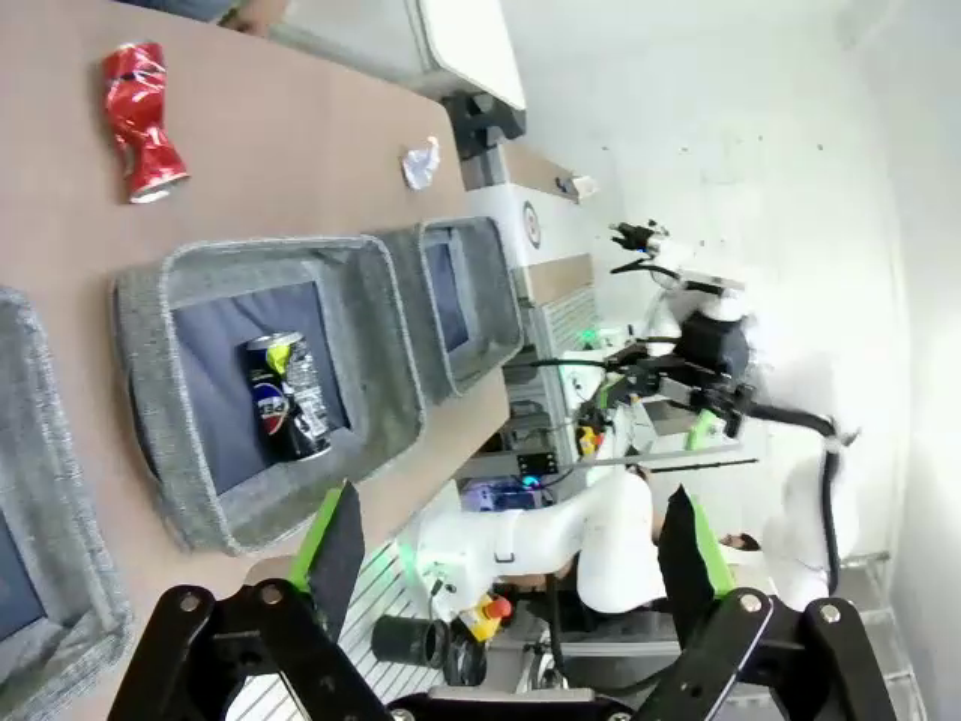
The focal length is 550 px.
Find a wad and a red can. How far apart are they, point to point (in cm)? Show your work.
Wad: pixel (419, 162), depth ≈ 75.7 cm
Red can: pixel (138, 102), depth ≈ 31.8 cm
Gap across the image ≈ 19.3 cm
Depth gap = 75.7 − 31.8 = 43.9 cm
Straight-line distance = √(gap across the image² + depth gap²) = √(19.3² + 43.9²) = 48.0 cm
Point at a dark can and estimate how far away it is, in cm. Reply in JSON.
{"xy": [286, 394], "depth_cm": 44.9}
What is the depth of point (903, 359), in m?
2.650
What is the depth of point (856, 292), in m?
2.696
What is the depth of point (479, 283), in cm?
88.9
